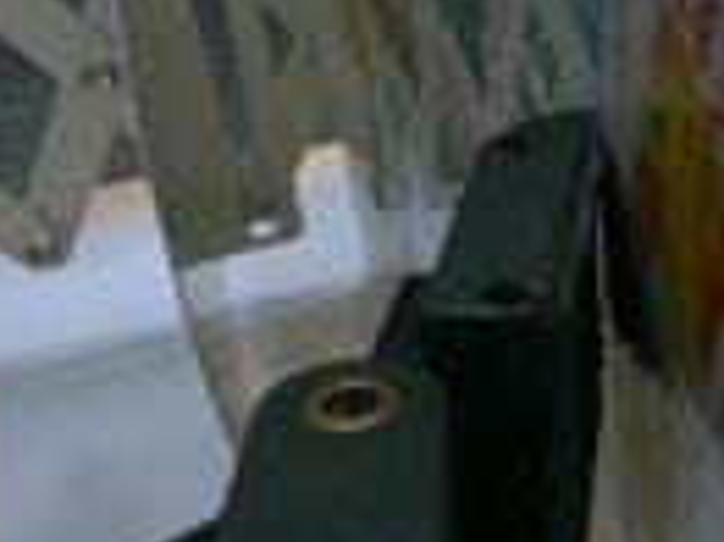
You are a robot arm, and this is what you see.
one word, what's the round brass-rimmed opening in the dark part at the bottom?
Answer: Hole
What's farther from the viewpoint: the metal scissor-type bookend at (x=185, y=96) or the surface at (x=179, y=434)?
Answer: surface at (x=179, y=434)
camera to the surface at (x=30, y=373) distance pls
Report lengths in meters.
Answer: 0.346
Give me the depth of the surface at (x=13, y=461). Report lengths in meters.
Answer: 0.332
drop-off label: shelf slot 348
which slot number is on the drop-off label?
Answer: The label says slot 348.
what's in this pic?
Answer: A blurry close-up of dark gripper parts next to a riveted, criss-crossed metal frame, with a colorful patterned surface on the right.
